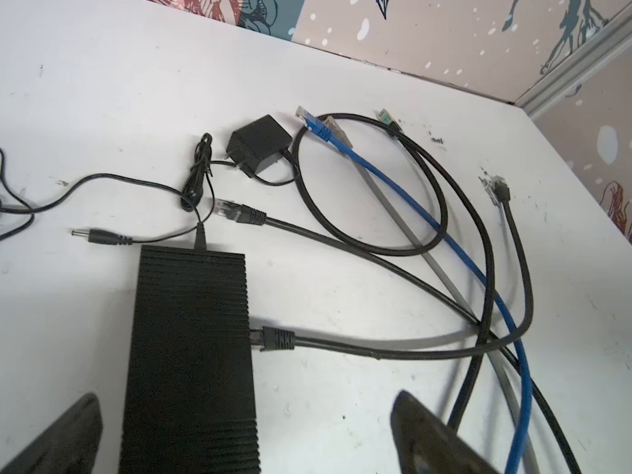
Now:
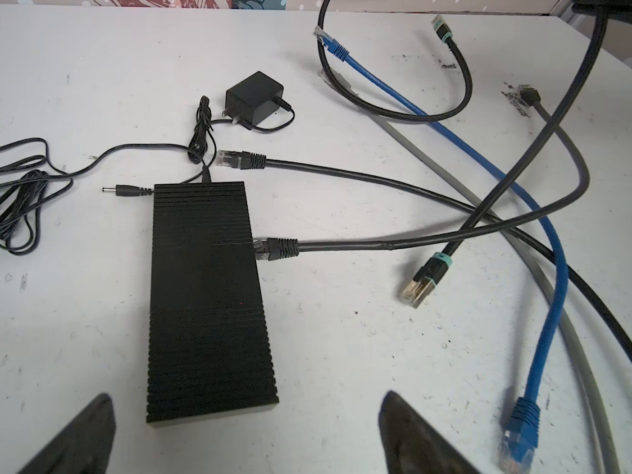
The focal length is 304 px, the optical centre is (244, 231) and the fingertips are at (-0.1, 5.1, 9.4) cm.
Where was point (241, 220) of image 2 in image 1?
[238, 304]
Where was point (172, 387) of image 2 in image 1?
out of view
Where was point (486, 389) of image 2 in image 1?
out of view
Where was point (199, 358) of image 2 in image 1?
out of view
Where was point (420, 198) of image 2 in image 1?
[409, 284]
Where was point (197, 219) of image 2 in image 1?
[189, 299]
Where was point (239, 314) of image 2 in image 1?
[230, 436]
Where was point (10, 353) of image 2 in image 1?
out of view
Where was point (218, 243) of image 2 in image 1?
[211, 334]
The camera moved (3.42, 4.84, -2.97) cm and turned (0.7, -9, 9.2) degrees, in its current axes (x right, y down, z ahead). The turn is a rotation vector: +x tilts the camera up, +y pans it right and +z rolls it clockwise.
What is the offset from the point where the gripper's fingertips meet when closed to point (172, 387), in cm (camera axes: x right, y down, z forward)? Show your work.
Match in image 1: out of view, so can't triangulate
Estimated depth ≈ 15.2 cm
Right of the camera ≈ -3.6 cm
Down from the camera ≈ 7.3 cm
From the fingertips = (right, down, depth) − fingertips = (-3.6, 7.3, 15.2) − (-0.1, 5.1, 9.4) = (-3.5, 2.2, 5.8) cm
If I closed now, would that point be between the fingertips? no
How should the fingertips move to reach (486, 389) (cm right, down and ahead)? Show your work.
Match in image 1: out of view, so can't triangulate
Estimated depth ≈ 19.5 cm
Right of the camera ≈ 15.6 cm
Down from the camera ≈ 9.5 cm
From the fingertips = (right, down, depth) − fingertips = (15.6, 9.5, 19.5) − (-0.1, 5.1, 9.4) = (15.7, 4.4, 10.1) cm
If I closed now, would that point be between the fingertips? no
